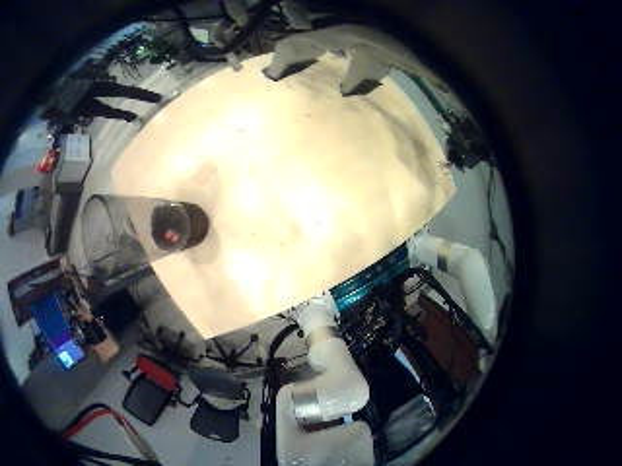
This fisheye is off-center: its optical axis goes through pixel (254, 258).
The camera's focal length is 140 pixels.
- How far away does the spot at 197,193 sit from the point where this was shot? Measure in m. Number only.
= 0.348
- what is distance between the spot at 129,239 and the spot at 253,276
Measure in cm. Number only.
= 29.5
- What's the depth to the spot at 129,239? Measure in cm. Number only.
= 14.7
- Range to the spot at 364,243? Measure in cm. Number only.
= 32.2
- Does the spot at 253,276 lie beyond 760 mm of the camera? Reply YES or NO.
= NO
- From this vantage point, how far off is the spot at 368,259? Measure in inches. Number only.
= 13.0
